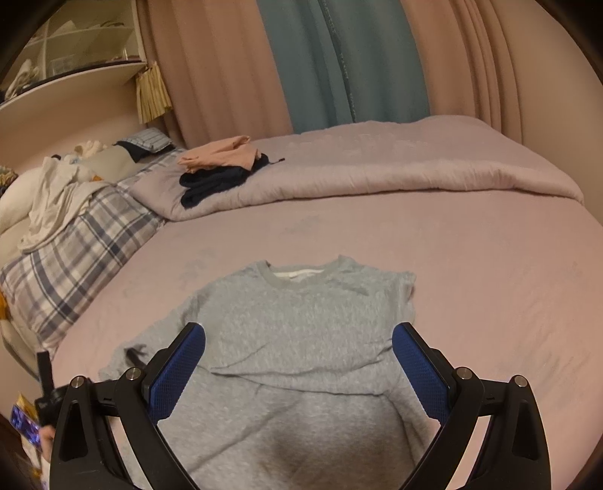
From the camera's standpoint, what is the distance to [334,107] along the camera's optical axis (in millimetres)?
1102

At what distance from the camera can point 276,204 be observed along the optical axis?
68.1 centimetres

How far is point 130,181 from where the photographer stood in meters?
0.813

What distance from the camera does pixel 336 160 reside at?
0.698 metres

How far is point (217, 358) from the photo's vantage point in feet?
0.966

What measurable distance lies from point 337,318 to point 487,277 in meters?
0.253

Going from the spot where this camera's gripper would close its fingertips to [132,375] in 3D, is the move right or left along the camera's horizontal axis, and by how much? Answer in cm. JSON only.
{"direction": "left", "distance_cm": 6.5}

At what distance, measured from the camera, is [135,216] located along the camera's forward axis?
0.729m

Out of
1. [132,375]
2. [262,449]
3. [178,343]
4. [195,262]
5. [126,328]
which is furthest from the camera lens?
[195,262]

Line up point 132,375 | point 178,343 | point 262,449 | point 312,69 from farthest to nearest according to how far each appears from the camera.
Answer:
point 312,69, point 262,449, point 178,343, point 132,375

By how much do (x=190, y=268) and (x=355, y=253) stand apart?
1.265 feet

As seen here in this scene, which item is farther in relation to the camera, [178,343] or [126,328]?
[126,328]

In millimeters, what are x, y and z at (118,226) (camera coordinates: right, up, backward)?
(-664, 117, -644)

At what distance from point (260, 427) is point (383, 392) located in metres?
0.138

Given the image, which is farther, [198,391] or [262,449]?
[198,391]

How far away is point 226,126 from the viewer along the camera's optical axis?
1.296 meters

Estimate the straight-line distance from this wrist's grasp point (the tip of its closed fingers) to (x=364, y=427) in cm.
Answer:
15.7

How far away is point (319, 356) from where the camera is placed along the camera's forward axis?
263 mm

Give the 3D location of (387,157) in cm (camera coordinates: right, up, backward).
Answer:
(26.2, 30.8, -62.6)

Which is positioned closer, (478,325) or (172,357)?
(172,357)

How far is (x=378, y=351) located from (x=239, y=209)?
62.9cm

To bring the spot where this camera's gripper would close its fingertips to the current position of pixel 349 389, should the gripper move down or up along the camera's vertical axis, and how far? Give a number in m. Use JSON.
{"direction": "down", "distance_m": 0.105}

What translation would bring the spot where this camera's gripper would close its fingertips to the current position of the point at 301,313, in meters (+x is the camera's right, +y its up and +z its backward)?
(-0.001, -0.041, -0.199)

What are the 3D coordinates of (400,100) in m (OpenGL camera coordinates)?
(0.539, 0.864, -0.974)

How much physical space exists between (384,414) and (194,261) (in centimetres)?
51.9

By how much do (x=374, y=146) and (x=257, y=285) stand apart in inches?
26.40

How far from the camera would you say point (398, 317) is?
26.2 centimetres
